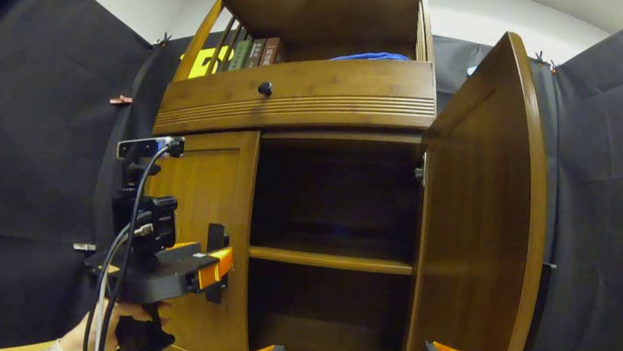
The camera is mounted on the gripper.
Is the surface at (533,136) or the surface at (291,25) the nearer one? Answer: The surface at (533,136) is nearer the lens.
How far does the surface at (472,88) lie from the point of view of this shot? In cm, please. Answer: About 22.4 cm.
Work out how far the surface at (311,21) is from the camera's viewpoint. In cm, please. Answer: 83.9 cm or so.
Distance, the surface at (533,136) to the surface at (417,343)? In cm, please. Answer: Just about 34.0 cm.
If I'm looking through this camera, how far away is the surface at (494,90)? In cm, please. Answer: 17.8 cm or so.
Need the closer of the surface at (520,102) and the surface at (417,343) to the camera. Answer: Looks like the surface at (520,102).
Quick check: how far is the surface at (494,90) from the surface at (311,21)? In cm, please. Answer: It comes to 84.4 cm.
